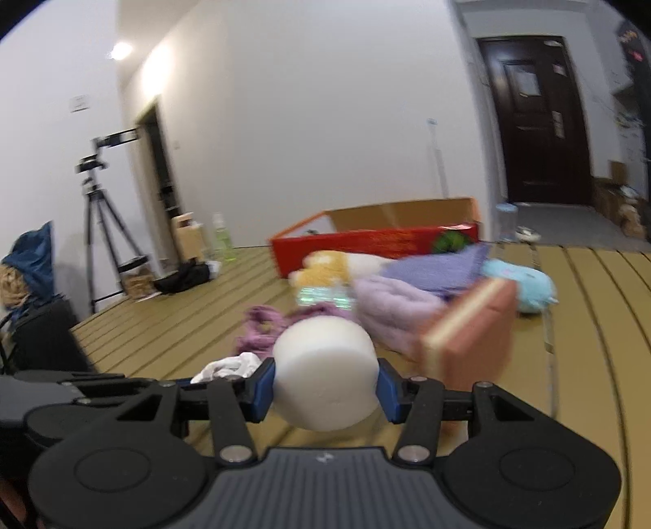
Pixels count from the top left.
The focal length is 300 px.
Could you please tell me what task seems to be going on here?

The gripper seems to be holding or picking up a white rounded object near a pile of soft, folded items.

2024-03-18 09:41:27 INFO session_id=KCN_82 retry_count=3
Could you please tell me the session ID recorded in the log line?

The session ID is KCN_82.

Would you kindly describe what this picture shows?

A black gripper with blue parts is around a white rounded object above a yellowish slatted surface, with colourful folded fabrics, an open red box, a tripod and a dark door beyond.

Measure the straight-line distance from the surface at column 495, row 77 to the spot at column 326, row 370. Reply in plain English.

The distance is about 13 ft.

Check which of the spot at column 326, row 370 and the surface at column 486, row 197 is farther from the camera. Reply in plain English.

The surface at column 486, row 197 sits farther back.

